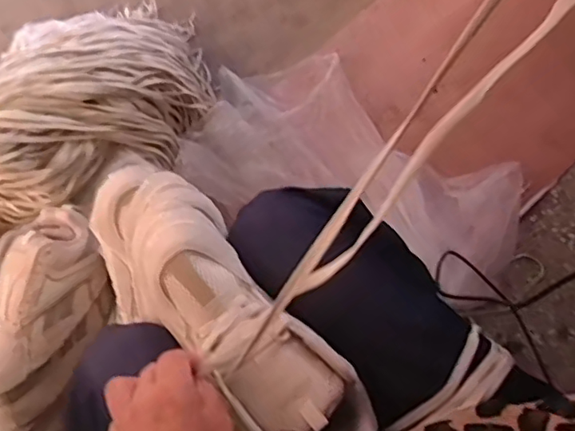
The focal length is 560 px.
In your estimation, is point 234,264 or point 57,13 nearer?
point 234,264

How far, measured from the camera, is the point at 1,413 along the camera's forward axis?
0.68m

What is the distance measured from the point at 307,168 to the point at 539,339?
490 mm

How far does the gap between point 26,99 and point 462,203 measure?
2.177 ft

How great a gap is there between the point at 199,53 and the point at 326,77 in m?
0.28

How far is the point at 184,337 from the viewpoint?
45.6 cm

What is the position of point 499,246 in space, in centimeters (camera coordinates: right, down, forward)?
(35.1, 5.0, 92.4)

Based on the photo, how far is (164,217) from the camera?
484mm

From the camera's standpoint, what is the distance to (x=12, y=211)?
0.73 metres

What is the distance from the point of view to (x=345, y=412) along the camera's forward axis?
1.491ft

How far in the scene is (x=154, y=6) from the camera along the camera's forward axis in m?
1.15

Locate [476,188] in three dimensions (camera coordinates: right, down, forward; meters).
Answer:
(0.305, -0.044, 0.900)

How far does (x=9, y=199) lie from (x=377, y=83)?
682mm

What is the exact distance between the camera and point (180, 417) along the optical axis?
33.6 cm

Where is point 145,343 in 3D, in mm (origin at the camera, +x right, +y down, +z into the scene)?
(-118, 107, 472)

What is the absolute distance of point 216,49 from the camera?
1153mm

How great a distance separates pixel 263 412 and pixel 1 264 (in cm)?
43.1

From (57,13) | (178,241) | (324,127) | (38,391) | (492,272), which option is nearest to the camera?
(178,241)

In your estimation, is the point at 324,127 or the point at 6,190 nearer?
the point at 6,190

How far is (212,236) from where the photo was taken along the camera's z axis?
1.588 feet

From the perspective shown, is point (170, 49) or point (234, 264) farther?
point (170, 49)

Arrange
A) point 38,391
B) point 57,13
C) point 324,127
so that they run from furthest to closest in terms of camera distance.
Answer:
point 57,13 > point 324,127 > point 38,391

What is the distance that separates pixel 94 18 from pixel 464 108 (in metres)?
0.87
